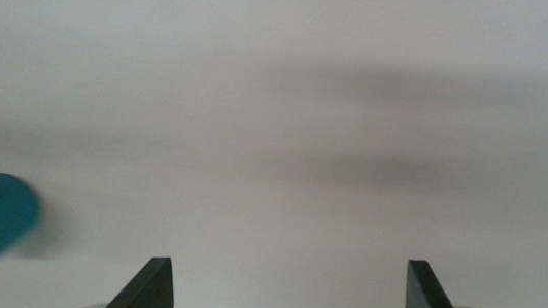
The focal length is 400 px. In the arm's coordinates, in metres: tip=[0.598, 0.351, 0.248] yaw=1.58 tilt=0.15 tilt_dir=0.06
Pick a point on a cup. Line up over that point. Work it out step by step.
Cup: pixel (4, 214)
Going straight down, the gripper lands at: (305, 117)
Offset right in the picture: about -0.292 m
Offset up in the picture: about -0.079 m
Picture right, in the arm's axes = (cos(yaw), sin(yaw)) = (cos(1.58), sin(1.58)) = (-0.009, 1.000)
Picture up, in the arm's axes = (-sin(yaw), cos(yaw)) = (-1.000, -0.009)
Move = offset right * picture right + offset up * picture up = -0.292 * (-0.009, 1.000) + (-0.079) * (-1.000, -0.009) = (0.082, -0.291) m
Goal = tip + move = (0.598, 0.351) + (0.082, -0.291) = (0.680, 0.060) m
Distance to move = sqrt(0.082^2 + (-0.291)^2) = 0.302 m
Lined up before the move (within 0.02 m)? 0.302 >= 0.02, so no
